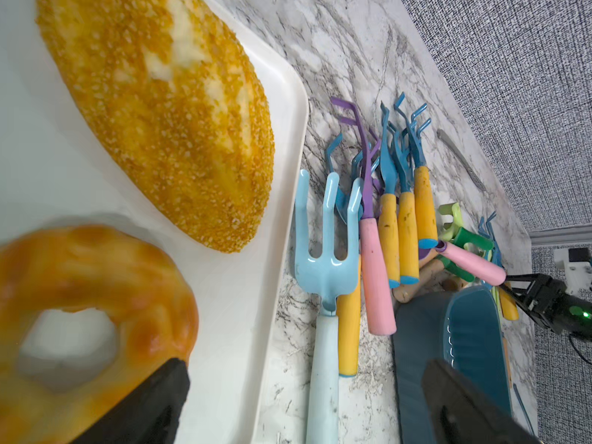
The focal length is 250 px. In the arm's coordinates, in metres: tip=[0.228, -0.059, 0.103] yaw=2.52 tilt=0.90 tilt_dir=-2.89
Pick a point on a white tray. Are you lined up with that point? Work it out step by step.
White tray: pixel (26, 171)
Going straight down, the gripper lands at: (212, 328)
Gap right in the picture ≈ -0.096 m
Gap up in the picture ≈ 0.079 m
Picture right, in the arm's axes = (cos(yaw), sin(yaw)) = (cos(2.52), sin(2.52)) = (-0.813, 0.582)
Picture up, in the arm's axes = (-sin(yaw), cos(yaw)) = (-0.582, -0.813)
Move = gap right × picture right + gap up × picture up = -0.096 × (-0.813, 0.582) + 0.079 × (-0.582, -0.813) = (0.032, -0.120) m
New position = tip + move = (0.228, -0.059) + (0.032, -0.120) = (0.260, -0.179) m
Distance to move = √(0.032² + (-0.120)²) = 0.124 m
Lined up (within 0.02 m)? 0.124 ≥ 0.02, so no
